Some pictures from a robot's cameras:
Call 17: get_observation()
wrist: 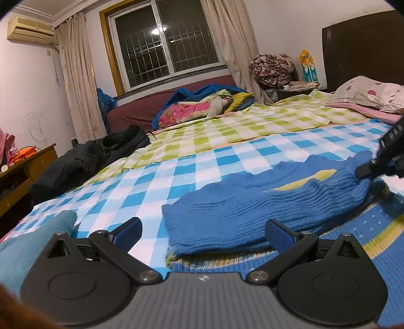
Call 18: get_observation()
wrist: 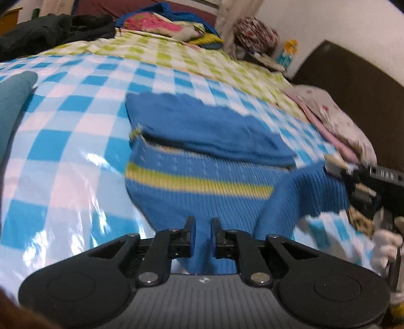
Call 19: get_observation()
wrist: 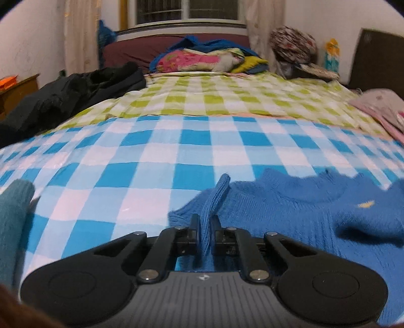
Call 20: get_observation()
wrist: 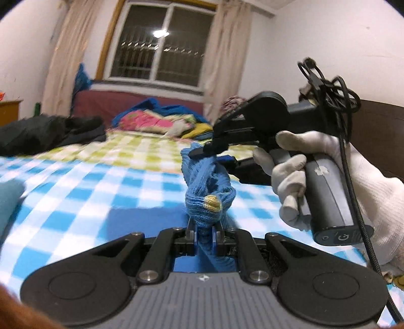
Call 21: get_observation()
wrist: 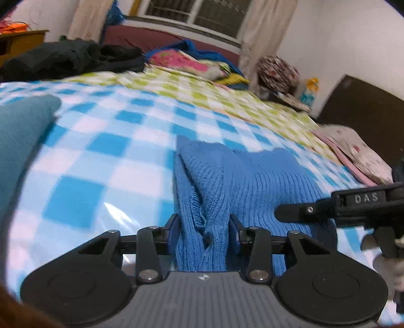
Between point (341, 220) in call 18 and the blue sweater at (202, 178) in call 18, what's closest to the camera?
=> the blue sweater at (202, 178) in call 18
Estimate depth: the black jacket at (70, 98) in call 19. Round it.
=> approx. 46cm
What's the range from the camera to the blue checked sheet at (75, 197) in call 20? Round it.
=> approx. 34cm
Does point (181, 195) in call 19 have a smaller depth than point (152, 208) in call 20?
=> yes
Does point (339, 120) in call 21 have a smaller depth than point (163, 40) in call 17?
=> yes
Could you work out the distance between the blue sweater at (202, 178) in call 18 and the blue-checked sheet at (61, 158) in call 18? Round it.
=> approx. 19cm
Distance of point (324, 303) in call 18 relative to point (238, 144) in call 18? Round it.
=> approx. 29cm
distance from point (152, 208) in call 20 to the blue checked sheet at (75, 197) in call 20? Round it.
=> approx. 18cm
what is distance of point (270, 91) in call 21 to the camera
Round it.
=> approx. 181cm
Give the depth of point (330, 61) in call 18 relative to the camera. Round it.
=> approx. 113cm
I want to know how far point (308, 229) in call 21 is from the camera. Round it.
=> approx. 15cm
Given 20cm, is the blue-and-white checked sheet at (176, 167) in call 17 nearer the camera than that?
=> no
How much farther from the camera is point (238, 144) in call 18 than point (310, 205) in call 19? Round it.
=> 12cm
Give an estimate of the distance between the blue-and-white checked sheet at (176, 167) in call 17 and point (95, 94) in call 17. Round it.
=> approx. 211cm
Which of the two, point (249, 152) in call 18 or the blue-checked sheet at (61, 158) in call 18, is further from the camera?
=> point (249, 152) in call 18
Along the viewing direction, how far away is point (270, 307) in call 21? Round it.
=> approx. 4cm
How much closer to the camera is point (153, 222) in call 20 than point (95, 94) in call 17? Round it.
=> 156cm
